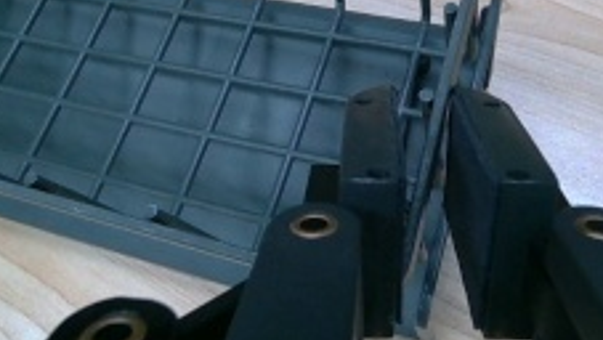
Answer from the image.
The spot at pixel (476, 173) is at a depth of 82 mm.
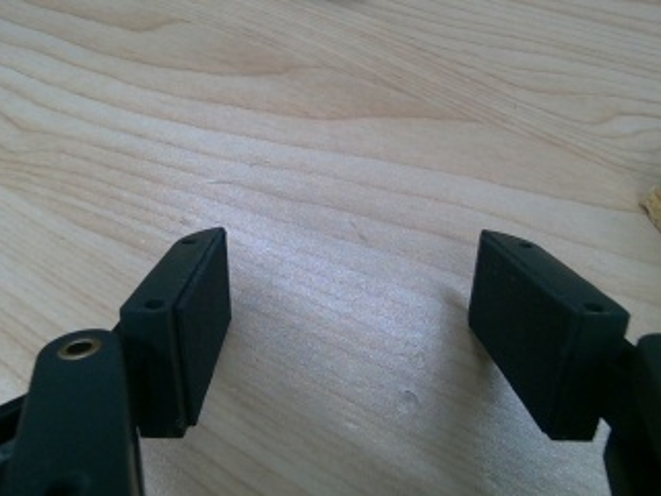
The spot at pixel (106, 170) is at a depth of 126 mm.
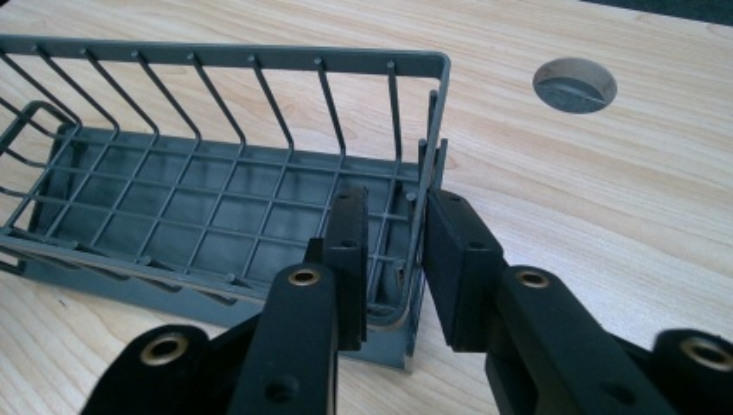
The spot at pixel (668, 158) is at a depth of 209 mm.
